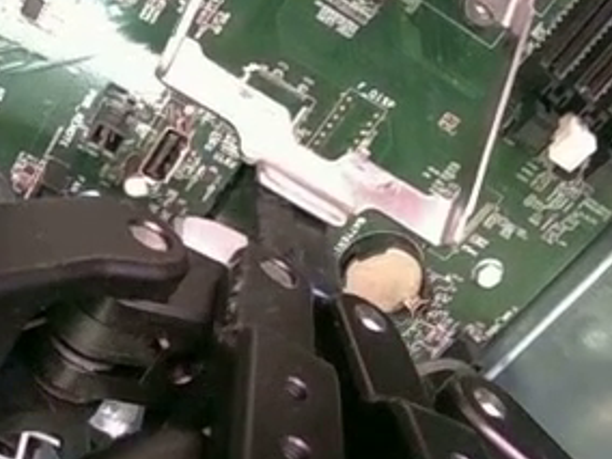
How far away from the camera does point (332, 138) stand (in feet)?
0.66

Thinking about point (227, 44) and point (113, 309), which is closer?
point (113, 309)

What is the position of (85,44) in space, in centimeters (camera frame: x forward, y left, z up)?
(18.3, 4.8, 4.0)

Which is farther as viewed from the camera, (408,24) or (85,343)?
(408,24)

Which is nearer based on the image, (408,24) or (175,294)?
(175,294)

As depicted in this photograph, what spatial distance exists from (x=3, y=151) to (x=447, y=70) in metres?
0.10

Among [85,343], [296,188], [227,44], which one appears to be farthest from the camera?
[227,44]

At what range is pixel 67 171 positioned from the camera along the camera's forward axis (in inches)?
7.80

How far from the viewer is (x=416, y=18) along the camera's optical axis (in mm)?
187

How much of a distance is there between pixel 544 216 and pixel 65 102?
117mm

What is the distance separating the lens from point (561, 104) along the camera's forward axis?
188mm

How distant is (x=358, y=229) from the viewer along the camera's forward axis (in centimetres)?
21.3

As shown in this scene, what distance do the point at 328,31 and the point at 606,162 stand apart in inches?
2.56

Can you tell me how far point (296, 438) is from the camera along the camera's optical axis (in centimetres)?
8.5

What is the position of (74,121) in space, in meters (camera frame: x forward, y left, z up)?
(0.192, 0.053, 0.025)

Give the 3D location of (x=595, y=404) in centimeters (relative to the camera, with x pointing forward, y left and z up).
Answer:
(20.3, -6.6, -4.0)

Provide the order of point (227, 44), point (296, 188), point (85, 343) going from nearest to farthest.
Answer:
1. point (85, 343)
2. point (296, 188)
3. point (227, 44)

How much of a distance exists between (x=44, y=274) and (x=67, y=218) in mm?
15

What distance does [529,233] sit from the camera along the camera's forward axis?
0.715ft

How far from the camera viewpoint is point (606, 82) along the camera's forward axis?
0.19m

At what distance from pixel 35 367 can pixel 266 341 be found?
0.101ft

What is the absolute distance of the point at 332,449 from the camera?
87 millimetres
